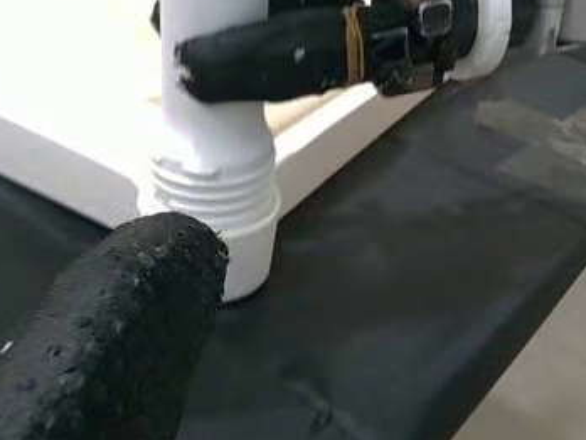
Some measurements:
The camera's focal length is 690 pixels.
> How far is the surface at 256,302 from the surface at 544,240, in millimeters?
169 millimeters
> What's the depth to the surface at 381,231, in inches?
13.9 inches
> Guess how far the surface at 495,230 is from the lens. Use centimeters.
36.7 centimeters
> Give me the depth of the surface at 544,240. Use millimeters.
364 millimeters
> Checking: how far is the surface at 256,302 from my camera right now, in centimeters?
29.5 centimeters
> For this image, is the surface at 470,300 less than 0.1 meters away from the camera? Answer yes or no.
No
